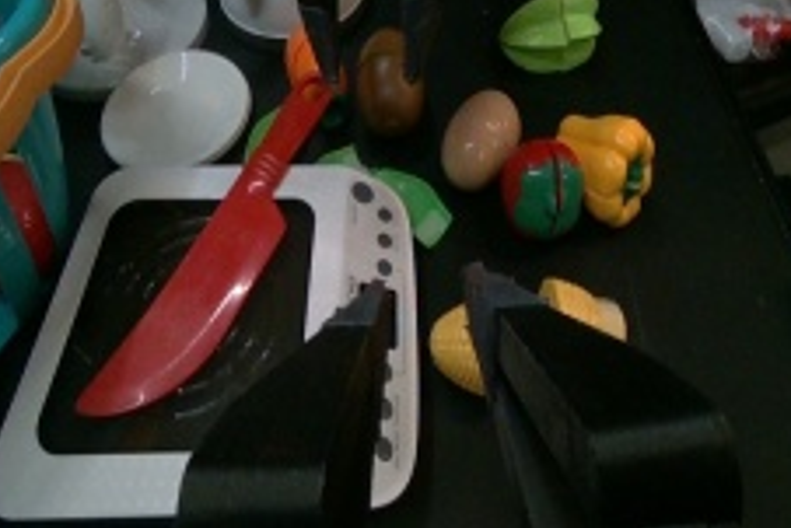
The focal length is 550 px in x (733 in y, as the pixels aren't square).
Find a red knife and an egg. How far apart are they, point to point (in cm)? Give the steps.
Red knife: at (187, 319), depth ≈ 27.5 cm
Egg: at (390, 103), depth ≈ 39.0 cm
Difference in the image plane ≈ 13.8 cm
Depth difference = 39.0 - 27.5 = 11.5 cm
Distance = √(difference in the image plane² + depth difference²) = √(13.8² + 11.5²) = 18.0 cm
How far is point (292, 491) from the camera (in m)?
0.070
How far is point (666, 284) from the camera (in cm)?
34.2
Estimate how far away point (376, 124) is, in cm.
39.6
